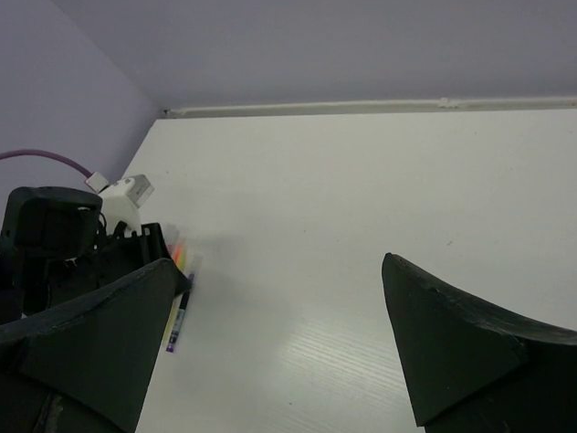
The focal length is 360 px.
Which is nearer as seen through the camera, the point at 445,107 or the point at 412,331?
the point at 412,331

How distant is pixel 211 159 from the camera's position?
64.5cm

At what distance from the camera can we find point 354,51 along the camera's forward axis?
0.47 m

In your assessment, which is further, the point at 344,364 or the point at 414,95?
the point at 414,95

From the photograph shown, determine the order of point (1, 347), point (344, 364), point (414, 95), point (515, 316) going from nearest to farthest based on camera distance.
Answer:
point (1, 347) < point (515, 316) < point (344, 364) < point (414, 95)

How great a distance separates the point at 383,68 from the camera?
19.00 inches

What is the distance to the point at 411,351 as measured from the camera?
11.6 centimetres

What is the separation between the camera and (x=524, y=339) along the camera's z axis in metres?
0.06

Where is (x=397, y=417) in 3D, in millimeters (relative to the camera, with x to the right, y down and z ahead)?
(103, 190, 335)

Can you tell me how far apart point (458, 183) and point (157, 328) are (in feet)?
1.29

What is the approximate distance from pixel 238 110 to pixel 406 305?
0.63 metres

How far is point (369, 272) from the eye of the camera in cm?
41.8

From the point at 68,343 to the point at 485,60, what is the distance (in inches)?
19.27

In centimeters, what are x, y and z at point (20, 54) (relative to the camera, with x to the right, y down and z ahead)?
(-44.1, -26.7, 59.2)

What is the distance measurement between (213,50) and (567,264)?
546 mm

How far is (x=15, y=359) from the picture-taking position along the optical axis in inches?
2.52

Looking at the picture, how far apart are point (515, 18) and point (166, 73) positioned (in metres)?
0.56

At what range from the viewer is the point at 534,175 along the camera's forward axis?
15.34 inches

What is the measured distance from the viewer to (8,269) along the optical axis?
0.30 m

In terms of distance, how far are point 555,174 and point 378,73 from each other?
9.84 inches

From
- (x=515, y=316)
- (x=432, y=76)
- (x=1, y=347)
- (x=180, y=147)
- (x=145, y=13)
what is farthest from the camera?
(x=180, y=147)

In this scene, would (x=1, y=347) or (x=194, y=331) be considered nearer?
(x=1, y=347)

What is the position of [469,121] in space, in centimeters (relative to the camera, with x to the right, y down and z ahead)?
(23.3, -12.2, 45.9)
